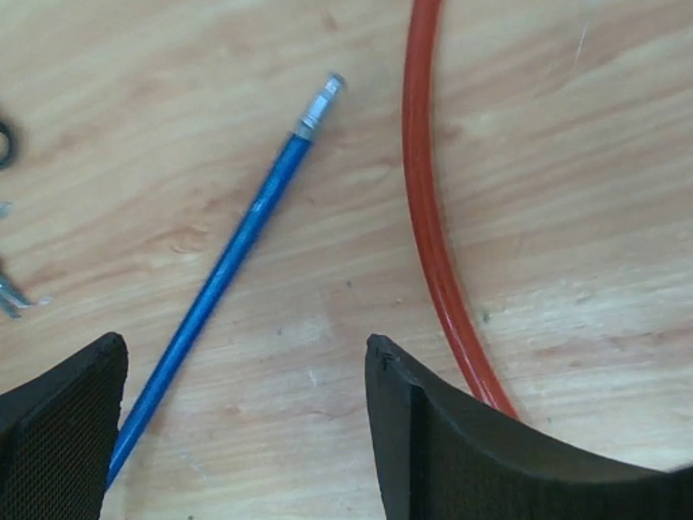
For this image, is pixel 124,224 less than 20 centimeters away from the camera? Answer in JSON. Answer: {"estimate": false}
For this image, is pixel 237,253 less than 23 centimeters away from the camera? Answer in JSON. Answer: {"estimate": false}
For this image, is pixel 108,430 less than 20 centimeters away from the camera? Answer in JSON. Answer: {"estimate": true}
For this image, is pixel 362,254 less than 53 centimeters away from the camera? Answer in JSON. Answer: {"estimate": true}
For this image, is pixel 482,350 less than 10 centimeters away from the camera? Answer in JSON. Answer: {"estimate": false}
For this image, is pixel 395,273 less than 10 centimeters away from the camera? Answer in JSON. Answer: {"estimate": false}
